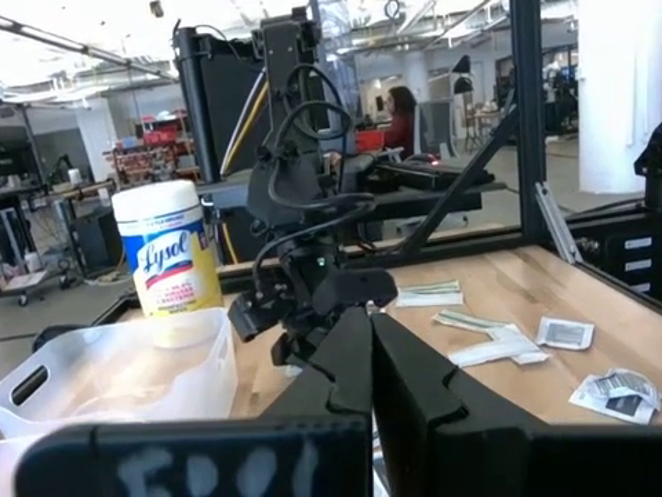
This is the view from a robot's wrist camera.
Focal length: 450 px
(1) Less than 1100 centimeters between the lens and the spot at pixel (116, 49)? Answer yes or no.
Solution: yes
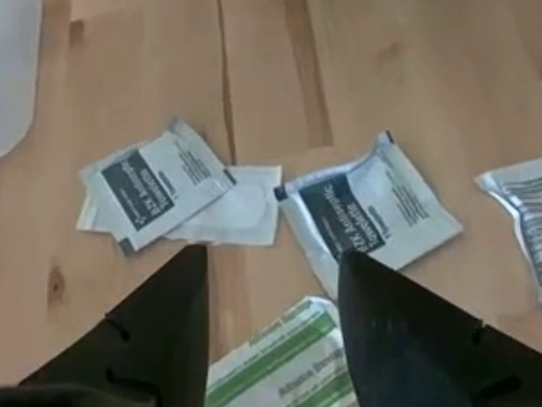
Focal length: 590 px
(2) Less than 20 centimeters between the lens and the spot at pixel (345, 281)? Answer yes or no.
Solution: yes
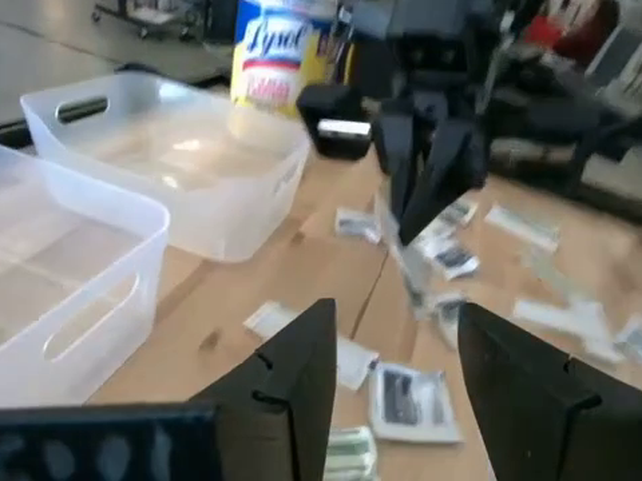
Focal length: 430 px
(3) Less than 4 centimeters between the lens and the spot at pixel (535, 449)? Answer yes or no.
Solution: no
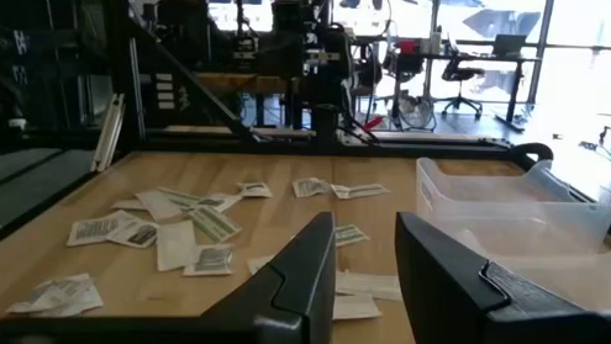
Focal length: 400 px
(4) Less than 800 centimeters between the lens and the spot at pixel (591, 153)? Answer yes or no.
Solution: yes
